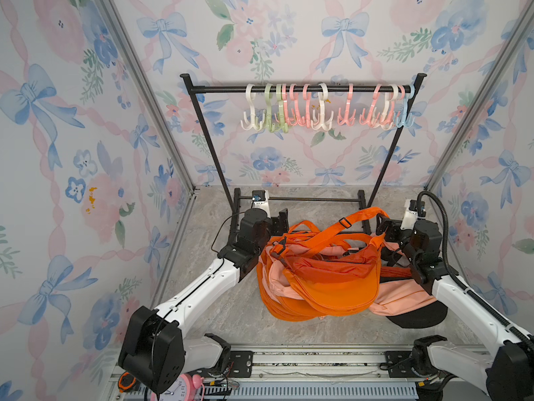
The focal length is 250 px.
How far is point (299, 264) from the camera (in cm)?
74.5
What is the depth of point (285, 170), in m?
1.20
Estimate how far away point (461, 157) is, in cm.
104.7
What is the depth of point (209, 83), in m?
0.90
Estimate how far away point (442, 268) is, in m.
0.61
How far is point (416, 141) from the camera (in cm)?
106.6
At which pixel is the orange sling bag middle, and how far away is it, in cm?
(280, 310), 83.2 cm
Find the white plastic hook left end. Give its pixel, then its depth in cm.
(255, 123), 73.5 cm
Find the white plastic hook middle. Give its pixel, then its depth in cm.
(322, 91), 66.5 cm
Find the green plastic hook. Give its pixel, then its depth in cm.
(269, 89), 66.4 cm
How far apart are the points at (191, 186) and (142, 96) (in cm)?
45.5
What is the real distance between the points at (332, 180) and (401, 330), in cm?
72.2
